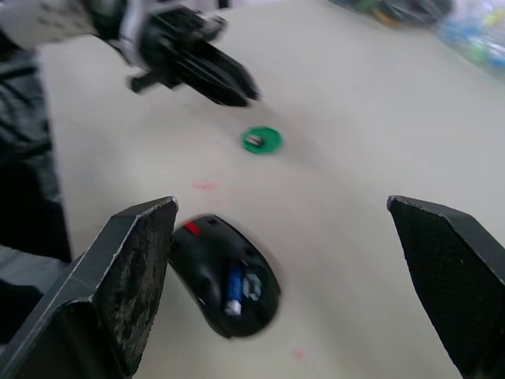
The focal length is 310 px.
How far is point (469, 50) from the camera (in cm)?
52.8
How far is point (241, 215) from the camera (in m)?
0.288
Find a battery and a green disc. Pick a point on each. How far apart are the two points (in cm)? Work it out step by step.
Battery: at (234, 290), depth ≈ 21.2 cm
Green disc: at (260, 140), depth ≈ 35.1 cm
Difference across the image ≈ 12.7 cm
Depth difference = 35.1 - 21.2 = 13.9 cm
Total distance = √(difference across the image² + depth difference²) = √(12.7² + 13.9²) = 18.8 cm
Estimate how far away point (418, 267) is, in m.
0.084
